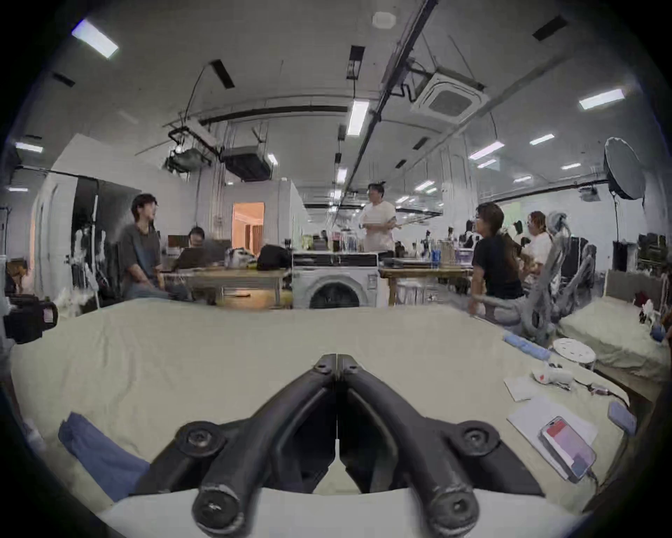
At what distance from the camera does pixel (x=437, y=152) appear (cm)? 580 centimeters
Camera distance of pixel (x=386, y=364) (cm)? 48 centimeters
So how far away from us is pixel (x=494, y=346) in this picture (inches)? 19 inches
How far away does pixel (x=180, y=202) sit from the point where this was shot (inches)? 170 inches
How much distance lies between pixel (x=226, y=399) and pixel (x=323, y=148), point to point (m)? 8.56 meters
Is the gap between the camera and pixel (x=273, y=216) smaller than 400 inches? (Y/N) Y
